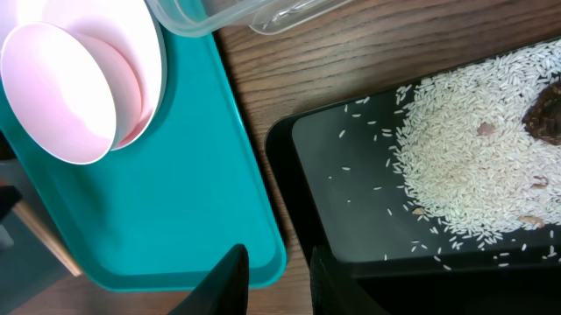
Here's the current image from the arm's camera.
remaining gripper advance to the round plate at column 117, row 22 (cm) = 20.2
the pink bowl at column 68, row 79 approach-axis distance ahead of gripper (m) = 0.218
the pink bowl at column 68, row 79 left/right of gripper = left
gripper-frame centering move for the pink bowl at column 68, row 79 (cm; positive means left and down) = (+21.3, -2.4)
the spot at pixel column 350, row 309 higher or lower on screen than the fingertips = lower
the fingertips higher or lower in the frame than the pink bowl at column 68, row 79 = lower
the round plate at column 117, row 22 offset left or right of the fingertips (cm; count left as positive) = +14.2
